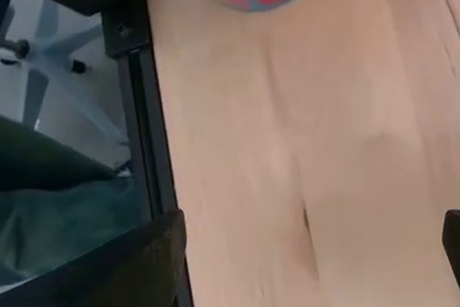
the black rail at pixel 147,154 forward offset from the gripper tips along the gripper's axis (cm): 7
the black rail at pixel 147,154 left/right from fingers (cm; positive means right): -7
